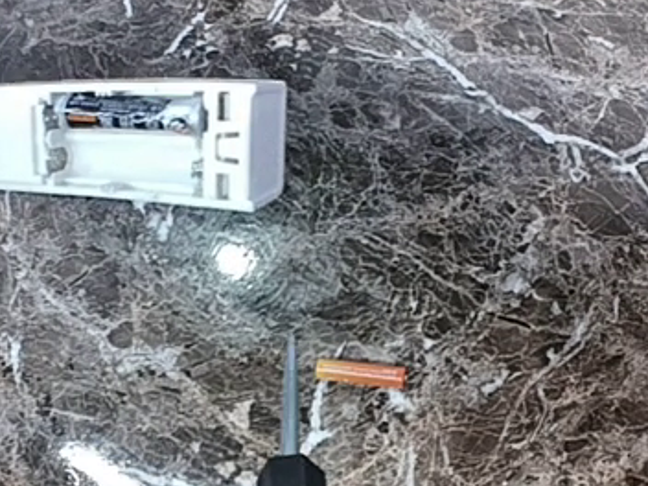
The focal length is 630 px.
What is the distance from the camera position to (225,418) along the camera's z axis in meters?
0.31

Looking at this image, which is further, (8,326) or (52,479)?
(8,326)

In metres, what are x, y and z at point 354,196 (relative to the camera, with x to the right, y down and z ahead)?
(0.016, -0.025, 0.334)

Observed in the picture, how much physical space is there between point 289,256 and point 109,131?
0.622ft

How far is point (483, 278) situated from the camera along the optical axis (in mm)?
305

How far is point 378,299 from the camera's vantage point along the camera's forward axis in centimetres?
31.3

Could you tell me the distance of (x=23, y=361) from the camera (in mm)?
347

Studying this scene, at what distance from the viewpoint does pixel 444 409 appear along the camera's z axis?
288 mm

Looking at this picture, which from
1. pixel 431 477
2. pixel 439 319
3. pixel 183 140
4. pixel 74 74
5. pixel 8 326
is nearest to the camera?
pixel 183 140

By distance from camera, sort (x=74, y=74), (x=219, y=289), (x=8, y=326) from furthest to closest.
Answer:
1. (x=74, y=74)
2. (x=8, y=326)
3. (x=219, y=289)

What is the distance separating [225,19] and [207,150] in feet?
0.94

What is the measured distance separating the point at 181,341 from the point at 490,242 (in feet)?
0.56

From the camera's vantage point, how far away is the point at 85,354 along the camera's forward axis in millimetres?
338

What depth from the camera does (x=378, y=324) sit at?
0.31m

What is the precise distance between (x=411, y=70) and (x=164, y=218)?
164mm

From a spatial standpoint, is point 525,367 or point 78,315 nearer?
point 525,367

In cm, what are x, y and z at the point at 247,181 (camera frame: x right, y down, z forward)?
(-1.7, -1.4, 14.0)

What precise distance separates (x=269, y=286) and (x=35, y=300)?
152 mm

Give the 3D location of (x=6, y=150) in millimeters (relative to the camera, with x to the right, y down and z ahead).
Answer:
(-85, -26, 154)

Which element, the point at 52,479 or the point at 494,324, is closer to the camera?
the point at 494,324

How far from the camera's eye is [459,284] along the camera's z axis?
306 mm

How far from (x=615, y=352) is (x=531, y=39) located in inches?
7.16

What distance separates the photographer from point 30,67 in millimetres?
427
